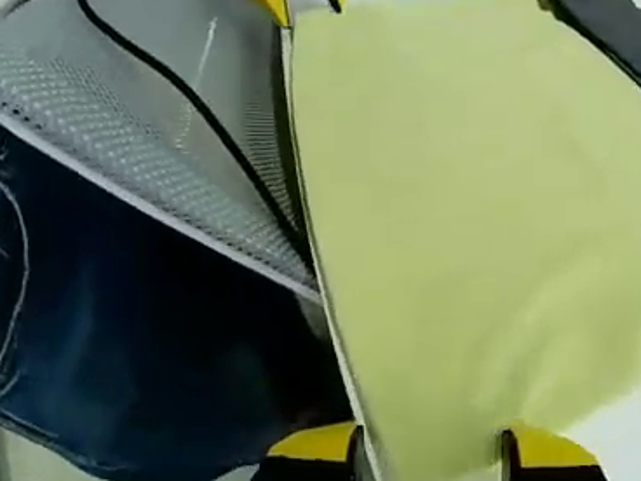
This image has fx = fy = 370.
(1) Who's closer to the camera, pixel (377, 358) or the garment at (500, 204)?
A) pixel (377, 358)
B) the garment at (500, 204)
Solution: A
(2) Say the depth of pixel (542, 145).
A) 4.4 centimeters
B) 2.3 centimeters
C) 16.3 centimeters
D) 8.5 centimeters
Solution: C
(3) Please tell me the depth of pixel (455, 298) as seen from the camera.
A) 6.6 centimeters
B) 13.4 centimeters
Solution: B
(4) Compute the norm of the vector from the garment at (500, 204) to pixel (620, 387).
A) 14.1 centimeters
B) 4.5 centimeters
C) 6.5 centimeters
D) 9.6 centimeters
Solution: D
